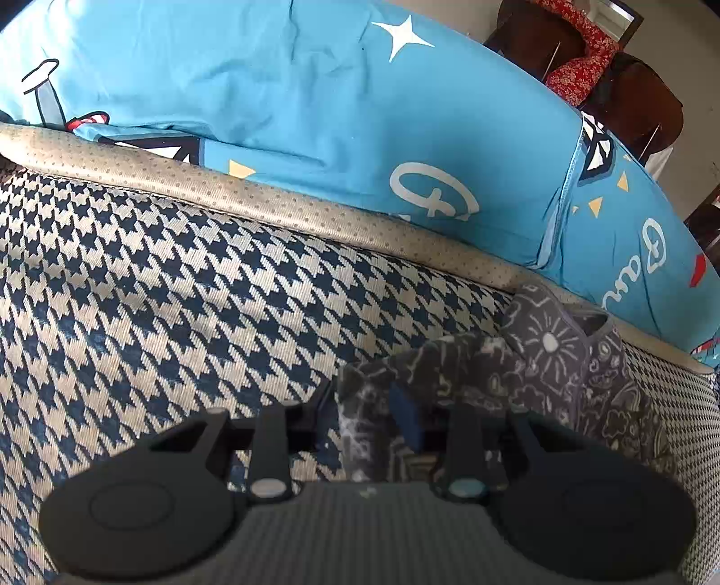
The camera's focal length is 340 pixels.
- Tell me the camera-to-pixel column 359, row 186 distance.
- Around 24.7 centimetres
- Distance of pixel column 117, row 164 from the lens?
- Around 18.6 centimetres
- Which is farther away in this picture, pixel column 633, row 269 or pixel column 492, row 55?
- Pixel column 633, row 269
